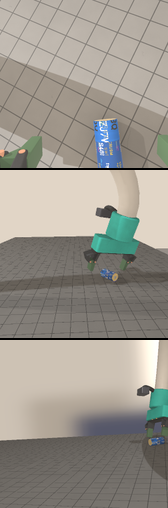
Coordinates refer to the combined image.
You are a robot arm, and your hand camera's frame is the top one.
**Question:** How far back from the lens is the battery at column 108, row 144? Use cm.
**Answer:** 14.2 cm.

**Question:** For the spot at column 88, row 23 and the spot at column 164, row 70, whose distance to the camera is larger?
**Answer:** The spot at column 88, row 23.

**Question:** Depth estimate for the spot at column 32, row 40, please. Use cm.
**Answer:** 20.7 cm.

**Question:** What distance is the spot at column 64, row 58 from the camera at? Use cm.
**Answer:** 19.4 cm.

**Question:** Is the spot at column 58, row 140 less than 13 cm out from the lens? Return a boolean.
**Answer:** False

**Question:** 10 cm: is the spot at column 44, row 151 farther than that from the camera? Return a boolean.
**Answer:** True

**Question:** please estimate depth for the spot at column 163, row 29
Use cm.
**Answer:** 17.7 cm.

